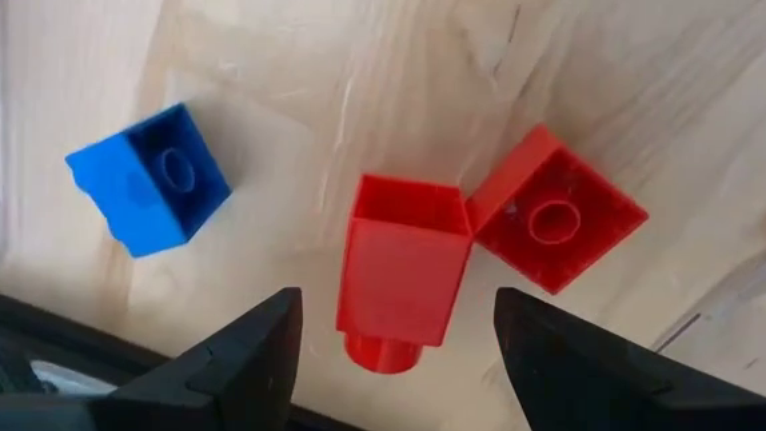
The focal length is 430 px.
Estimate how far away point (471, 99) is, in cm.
11.9
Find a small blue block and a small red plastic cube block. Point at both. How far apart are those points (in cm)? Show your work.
Small blue block: pixel (146, 172), depth ≈ 10.9 cm
Small red plastic cube block: pixel (553, 215), depth ≈ 11.3 cm
Difference across the image ≈ 10.5 cm
Depth difference = 11.3 - 10.9 = 0.4 cm
Straight-line distance = √(difference across the image² + depth difference²) = √(10.5² + 0.4²) = 10.5 cm
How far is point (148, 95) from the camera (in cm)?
13.0
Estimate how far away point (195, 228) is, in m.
0.122
